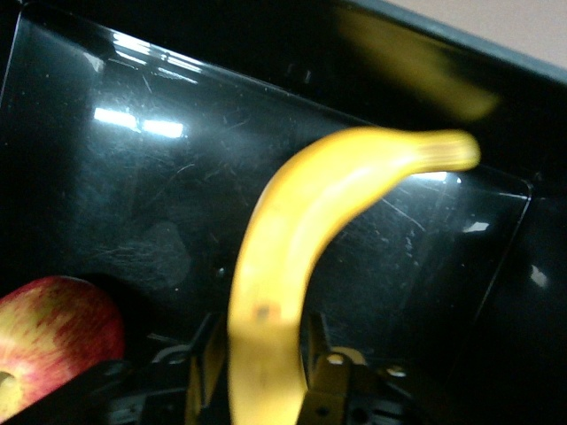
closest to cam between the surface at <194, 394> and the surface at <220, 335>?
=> the surface at <194, 394>
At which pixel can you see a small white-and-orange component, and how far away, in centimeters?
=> not found
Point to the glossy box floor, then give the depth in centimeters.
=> <133, 195>, 19.5 centimeters
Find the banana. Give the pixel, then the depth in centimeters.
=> <292, 257>, 12.7 centimeters
